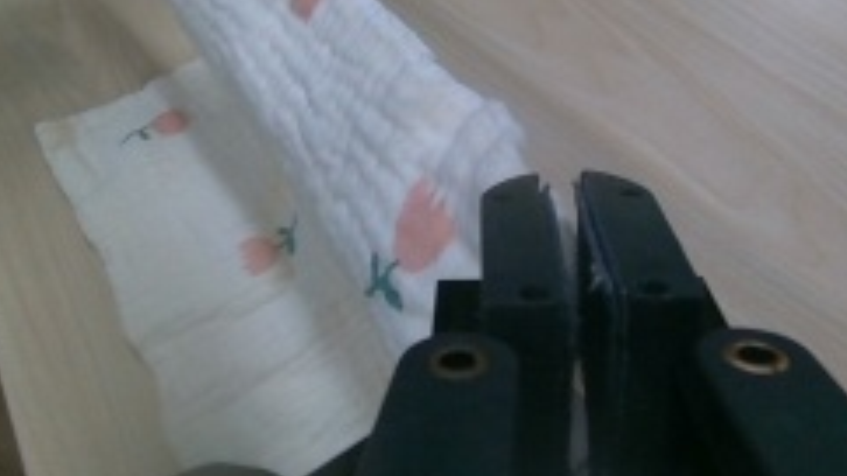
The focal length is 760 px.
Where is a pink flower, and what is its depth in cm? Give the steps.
Location: (425, 225)
Endpoints: (425, 180), (425, 267)
Size in the image = 267 - 180 = 87 px
Real size ≈ 1.6 cm
Distance from the camera = focal length · real size / size in the image = 760 · 1.6 / 87 = 14.0 cm
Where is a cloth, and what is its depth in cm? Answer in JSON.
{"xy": [295, 243], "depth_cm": 27.6}
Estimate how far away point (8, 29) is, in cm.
40.8
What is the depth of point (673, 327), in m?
0.08
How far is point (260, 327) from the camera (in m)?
0.26
